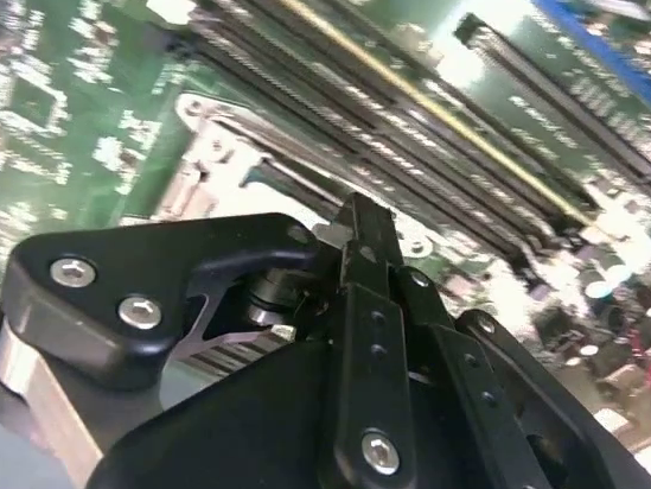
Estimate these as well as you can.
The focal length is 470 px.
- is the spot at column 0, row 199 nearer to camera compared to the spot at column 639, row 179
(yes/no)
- No.
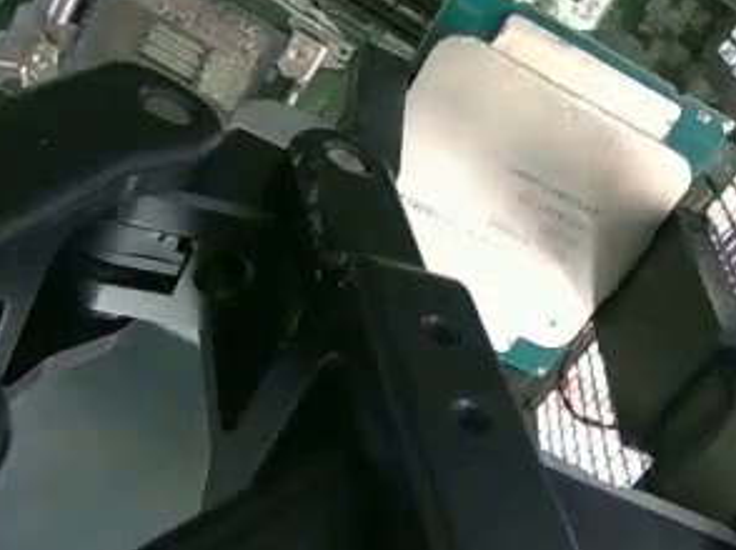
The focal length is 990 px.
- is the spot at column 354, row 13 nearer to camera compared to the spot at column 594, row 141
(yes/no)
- No.
